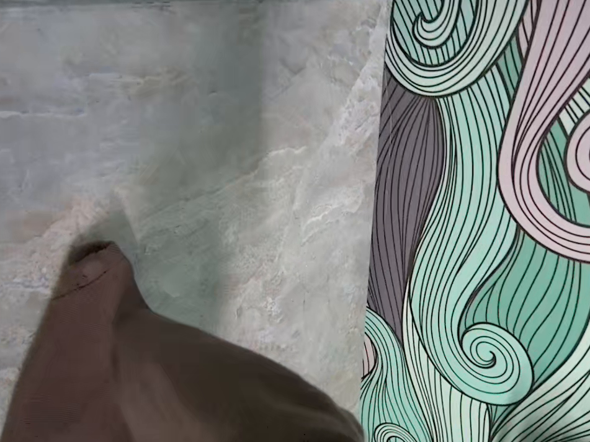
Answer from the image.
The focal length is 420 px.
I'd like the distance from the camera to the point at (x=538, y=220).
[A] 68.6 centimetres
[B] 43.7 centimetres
B
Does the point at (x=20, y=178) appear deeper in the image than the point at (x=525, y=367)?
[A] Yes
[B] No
B
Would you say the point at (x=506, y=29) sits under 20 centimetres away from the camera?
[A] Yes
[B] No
B
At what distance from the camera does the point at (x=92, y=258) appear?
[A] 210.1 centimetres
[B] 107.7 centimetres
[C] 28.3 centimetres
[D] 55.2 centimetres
C
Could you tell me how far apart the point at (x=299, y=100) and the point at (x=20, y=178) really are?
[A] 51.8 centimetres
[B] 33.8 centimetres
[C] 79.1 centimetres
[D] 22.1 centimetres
D
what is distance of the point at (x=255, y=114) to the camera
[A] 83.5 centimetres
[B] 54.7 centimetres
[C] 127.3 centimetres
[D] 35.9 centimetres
D
